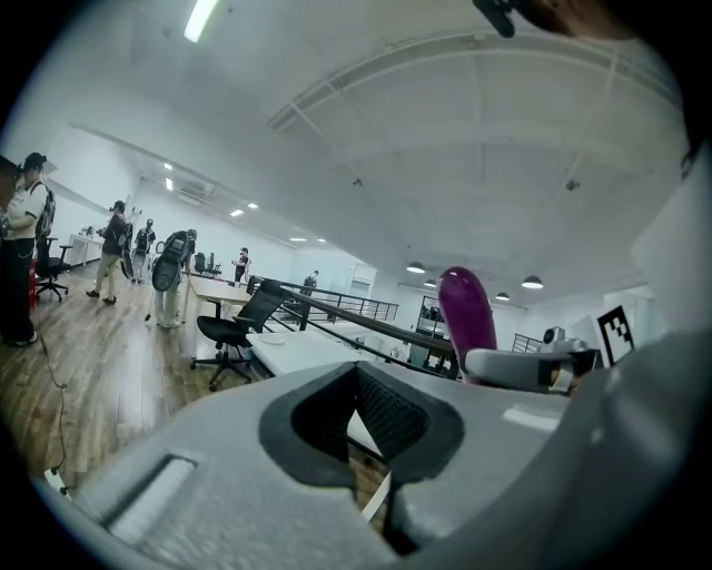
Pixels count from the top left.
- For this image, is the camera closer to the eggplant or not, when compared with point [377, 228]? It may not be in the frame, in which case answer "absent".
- Yes.
